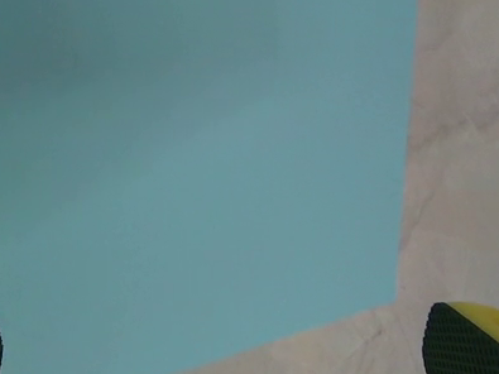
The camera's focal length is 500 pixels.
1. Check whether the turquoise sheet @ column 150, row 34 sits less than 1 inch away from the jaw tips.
No
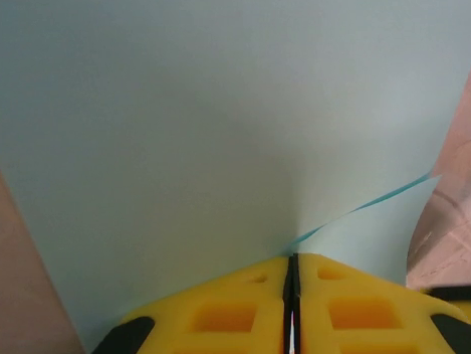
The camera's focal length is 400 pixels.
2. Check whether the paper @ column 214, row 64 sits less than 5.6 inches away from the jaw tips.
Yes
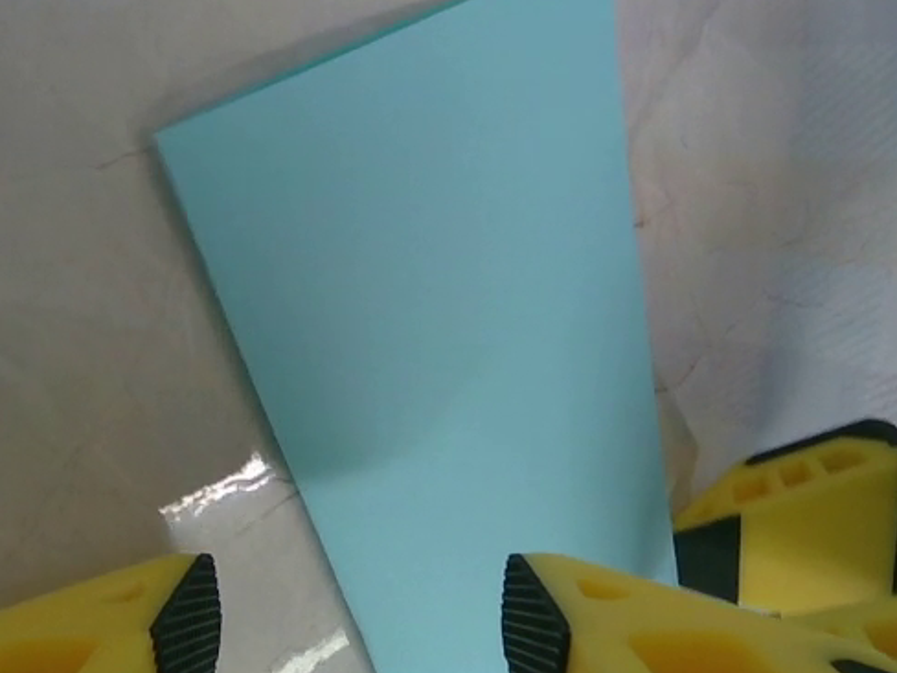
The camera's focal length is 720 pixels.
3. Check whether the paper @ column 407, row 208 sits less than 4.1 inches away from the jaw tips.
Yes
